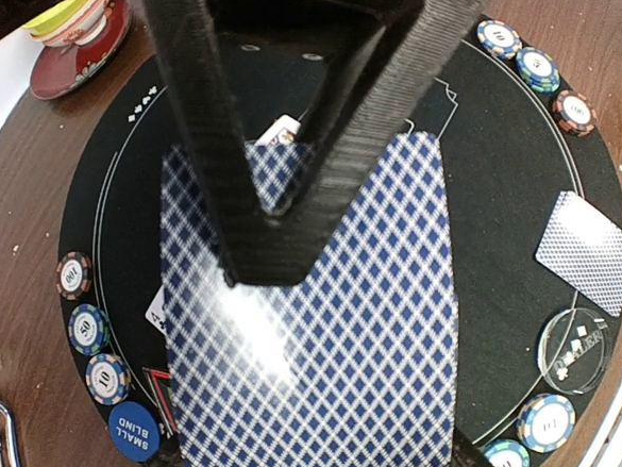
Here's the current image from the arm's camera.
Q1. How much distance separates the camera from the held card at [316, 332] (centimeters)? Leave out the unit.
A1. 7.0

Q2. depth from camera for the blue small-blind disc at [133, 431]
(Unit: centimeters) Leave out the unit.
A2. 21.8

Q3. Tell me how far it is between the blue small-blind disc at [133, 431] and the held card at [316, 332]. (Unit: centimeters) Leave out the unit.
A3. 23.8

